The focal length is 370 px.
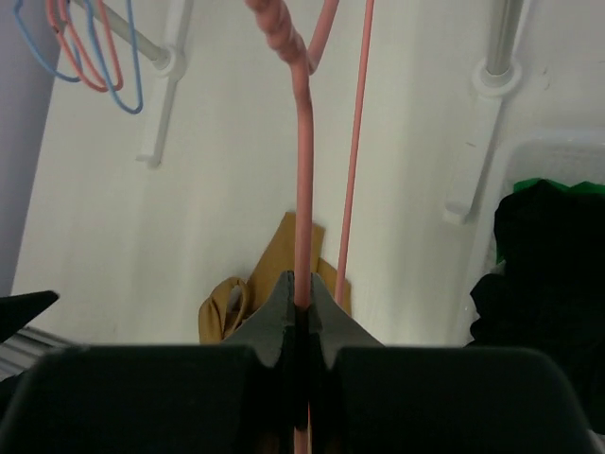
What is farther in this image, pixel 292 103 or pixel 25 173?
pixel 25 173

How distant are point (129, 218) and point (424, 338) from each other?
52.1cm

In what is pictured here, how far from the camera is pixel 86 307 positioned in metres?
0.664

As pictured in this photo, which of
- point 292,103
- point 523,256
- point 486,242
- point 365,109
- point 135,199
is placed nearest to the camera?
point 523,256

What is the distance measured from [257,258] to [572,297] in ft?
1.286

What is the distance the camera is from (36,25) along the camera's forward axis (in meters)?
0.750

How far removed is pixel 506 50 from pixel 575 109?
0.421 ft

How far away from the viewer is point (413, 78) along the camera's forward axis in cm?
50.3

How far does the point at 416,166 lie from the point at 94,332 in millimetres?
609

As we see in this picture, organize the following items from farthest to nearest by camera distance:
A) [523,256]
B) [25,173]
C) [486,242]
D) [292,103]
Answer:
[25,173], [292,103], [486,242], [523,256]

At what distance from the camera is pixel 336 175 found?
1.730 feet

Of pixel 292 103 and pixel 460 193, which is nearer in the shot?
pixel 460 193

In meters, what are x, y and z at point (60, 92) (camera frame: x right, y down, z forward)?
(-0.498, -0.282, 0.743)

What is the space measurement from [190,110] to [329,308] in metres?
0.606

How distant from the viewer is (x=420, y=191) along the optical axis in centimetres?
48.6

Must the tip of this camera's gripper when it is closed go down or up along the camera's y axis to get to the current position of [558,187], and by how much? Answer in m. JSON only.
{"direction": "up", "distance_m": 0.061}

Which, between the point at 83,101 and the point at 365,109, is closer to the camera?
the point at 365,109

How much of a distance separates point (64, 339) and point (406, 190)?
0.658m

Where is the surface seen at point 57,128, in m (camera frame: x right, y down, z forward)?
(-0.501, -0.207, 0.736)

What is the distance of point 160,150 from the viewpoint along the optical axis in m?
0.633

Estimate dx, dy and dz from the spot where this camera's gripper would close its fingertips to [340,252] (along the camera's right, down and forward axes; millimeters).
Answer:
(49, 9, 361)

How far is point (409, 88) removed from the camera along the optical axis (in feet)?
1.650

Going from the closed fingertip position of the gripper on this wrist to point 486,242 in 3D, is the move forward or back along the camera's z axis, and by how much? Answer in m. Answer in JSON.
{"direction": "forward", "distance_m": 0.210}

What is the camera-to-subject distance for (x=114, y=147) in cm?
67.7

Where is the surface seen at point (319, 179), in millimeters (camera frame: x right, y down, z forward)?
(18, -75, 535)

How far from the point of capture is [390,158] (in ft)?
1.650

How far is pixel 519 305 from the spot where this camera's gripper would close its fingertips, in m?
0.243
